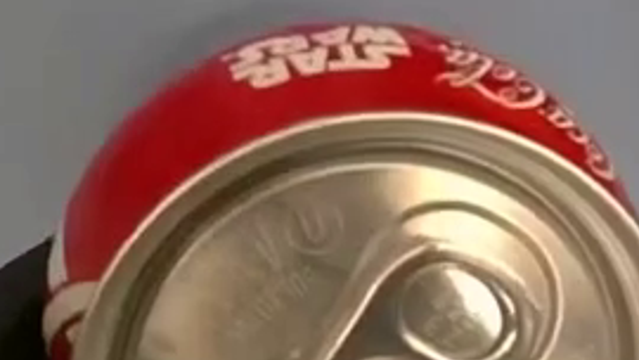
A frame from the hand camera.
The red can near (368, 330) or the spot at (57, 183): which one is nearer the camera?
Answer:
red can near (368, 330)
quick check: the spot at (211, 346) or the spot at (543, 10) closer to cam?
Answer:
spot at (211, 346)
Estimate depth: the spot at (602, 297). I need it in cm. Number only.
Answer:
7.4
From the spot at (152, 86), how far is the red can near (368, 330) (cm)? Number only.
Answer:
11.3
